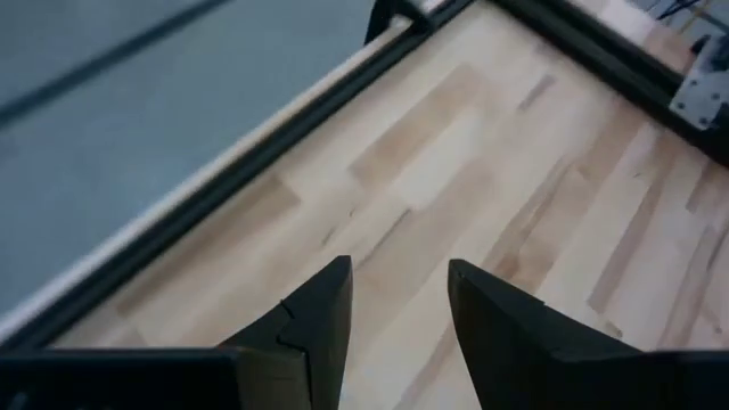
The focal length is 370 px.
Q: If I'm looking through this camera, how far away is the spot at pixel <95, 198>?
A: It's about 1105 mm away.
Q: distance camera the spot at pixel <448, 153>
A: Maybe 400 mm.
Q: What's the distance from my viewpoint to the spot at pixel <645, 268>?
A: 386 mm, roughly.
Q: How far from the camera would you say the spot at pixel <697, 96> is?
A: 471 mm, roughly.
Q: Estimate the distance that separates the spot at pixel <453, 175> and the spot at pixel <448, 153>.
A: My estimate is 28 mm.
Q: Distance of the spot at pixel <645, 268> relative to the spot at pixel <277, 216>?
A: My estimate is 384 mm.
